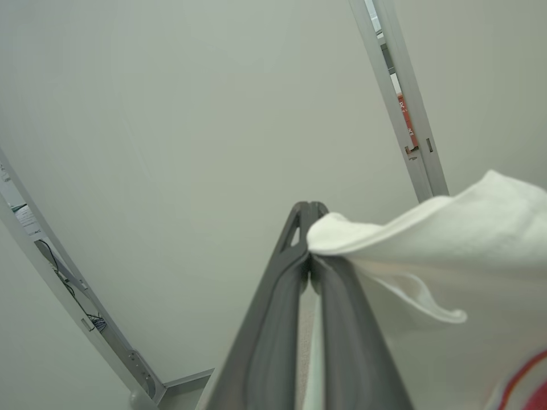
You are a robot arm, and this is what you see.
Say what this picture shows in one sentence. A dark grey two-fingered gripper holds the corner of a white cloth in front of large, plain pale panels.
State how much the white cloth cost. Can't tell from the photo.
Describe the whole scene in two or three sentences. A dark grey gripper reaches up from the bottom of the view, with a piece of white fabric pinched at its tips and spreading to the right. Behind it are smooth, pale panels that look tilted, separated by grey metal-edged gaps through which other items can be glimpsed. A bit of red shows in the bottom right corner.
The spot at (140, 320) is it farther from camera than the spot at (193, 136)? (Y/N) Y.
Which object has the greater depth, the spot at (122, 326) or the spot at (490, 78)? The spot at (122, 326).
